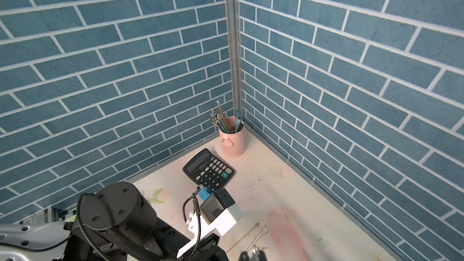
> 8 centimeters wide hole, the black calculator pass or not
True or false?
false
